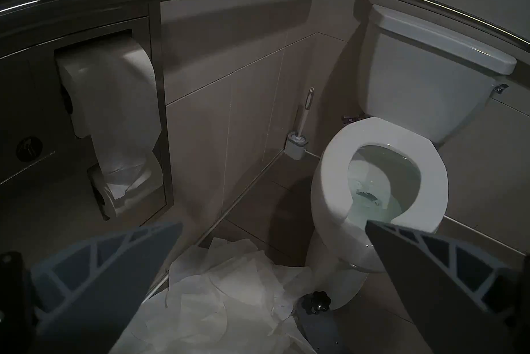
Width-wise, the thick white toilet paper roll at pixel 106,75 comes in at 5.0 inches.
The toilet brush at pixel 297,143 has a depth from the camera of 55.0 inches.
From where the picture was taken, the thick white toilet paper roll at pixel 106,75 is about 13.9 inches away.
